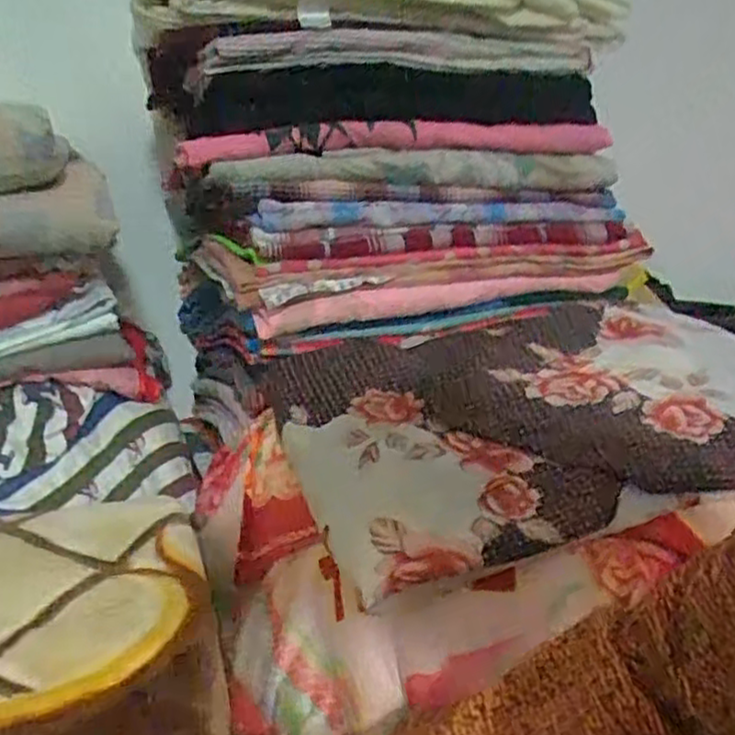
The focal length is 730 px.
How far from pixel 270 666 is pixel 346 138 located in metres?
0.54

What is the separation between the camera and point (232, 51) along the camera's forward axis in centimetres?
74.5

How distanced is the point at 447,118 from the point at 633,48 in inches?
10.72

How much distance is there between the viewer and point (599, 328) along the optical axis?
2.419 feet

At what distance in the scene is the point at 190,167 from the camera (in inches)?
29.29

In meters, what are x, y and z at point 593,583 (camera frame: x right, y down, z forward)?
(0.168, 0.161, 0.539)

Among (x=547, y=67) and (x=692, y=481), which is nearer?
(x=692, y=481)

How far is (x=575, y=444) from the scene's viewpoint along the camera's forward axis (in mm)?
583

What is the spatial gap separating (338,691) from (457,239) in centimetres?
52.8

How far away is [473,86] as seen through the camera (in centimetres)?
88.4

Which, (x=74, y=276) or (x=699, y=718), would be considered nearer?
(x=699, y=718)

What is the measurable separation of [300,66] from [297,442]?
0.43 meters

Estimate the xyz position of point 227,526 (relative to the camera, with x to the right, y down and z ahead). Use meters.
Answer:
(-0.133, 0.152, 0.691)

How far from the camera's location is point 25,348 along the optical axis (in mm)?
746

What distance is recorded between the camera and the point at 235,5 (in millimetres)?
739

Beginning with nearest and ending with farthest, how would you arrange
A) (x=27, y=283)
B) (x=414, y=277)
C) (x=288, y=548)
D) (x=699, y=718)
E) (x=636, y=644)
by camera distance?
(x=699, y=718) → (x=636, y=644) → (x=288, y=548) → (x=27, y=283) → (x=414, y=277)

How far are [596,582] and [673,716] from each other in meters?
0.19

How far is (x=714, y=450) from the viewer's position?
1.900ft

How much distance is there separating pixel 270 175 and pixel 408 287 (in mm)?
208

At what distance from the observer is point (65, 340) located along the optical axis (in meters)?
0.76

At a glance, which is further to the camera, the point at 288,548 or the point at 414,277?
the point at 414,277

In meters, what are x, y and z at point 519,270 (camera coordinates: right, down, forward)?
(0.193, -0.123, 0.921)

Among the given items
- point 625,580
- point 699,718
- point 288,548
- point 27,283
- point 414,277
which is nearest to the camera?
point 699,718
